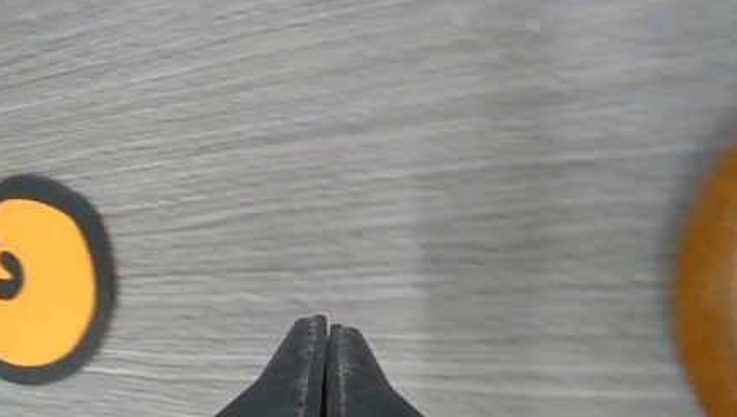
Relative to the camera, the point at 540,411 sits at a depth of eight inches.
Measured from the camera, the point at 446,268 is eight inches away.
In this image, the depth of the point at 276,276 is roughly nine inches.
